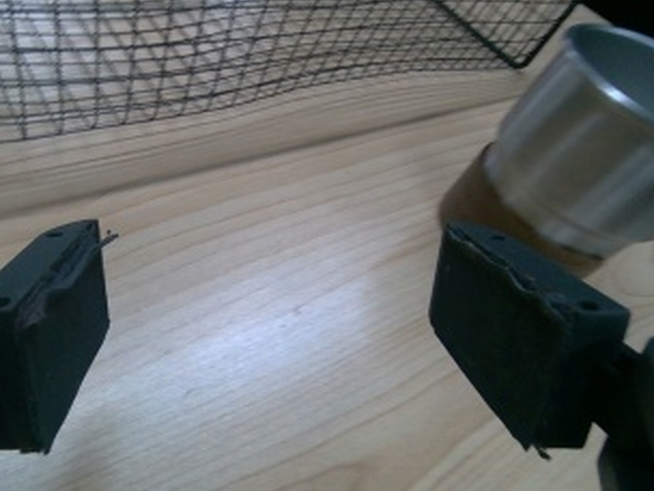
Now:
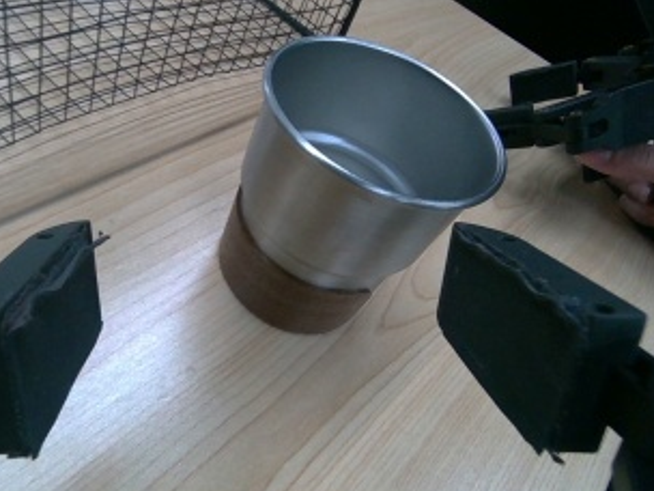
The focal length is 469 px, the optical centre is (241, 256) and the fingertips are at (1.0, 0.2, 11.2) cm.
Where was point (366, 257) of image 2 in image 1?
[623, 212]
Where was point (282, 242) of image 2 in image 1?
[539, 193]
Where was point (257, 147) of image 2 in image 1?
[545, 99]
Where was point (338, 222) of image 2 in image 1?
[615, 170]
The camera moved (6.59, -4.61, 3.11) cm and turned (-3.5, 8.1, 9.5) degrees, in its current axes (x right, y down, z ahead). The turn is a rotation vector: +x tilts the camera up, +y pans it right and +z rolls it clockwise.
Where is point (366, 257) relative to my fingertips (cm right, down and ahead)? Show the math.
Match in image 1: (623, 212)
Lens distortion: small
With the camera's turn undone = (623, 212) rotated by (3.5, -8.1, -9.5) degrees = (514, 136)
Disparity in x = 514 - 366 = 148 px
Pixels from centre = 514 - 241 = 273 px
Depth = (focal length * move right - pixels from centre * move ahead) / disparity = (469 * 6.59 - 273 * 3.11) / 148 = (3090.71 - 849.03) / 148 = 2241.68 / 148 = 15.1 cm
Right of the camera = (x - centre x) * depth / focal length = (366 - 241) * 15.1 / 469 = 4.0 cm
Down from the camera = (y - centre y) * depth / focal length = (257 - 256) * 15.1 / 469 = 0.0 cm
From the fingertips = (right, down, depth) - fingertips = (4.0, 0.0, 15.1) - (1.0, 0.2, 11.2) = (3.0, -0.2, 3.9) cm
Between the fingers? no
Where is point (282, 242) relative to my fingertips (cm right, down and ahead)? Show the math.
Match in image 1: (539, 193)
Lens distortion: small
With the camera's turn undone = (539, 193) rotated by (3.5, -8.1, -9.5) degrees = (441, 129)
Disparity in x = 441 - 282 = 159 px
Pixels from centre = 441 - 241 = 200 px
Depth = (focal length * move right - pixels from centre * move ahead) / disparity = (469 * 6.59 - 200 * 3.11) / 159 = (3090.71 - 622) / 159 = 2468.71 / 159 = 15.5 cm
Right of the camera = (x - centre x) * depth / focal length = (282 - 241) * 15.5 / 469 = 1.4 cm
Down from the camera = (y - centre y) * depth / focal length = (242 - 256) * 15.5 / 469 = -0.5 cm
From the fingertips = (right, down, depth) - fingertips = (1.4, -0.5, 15.5) - (1.0, 0.2, 11.2) = (0.4, -0.7, 4.3) cm
Between the fingers? no
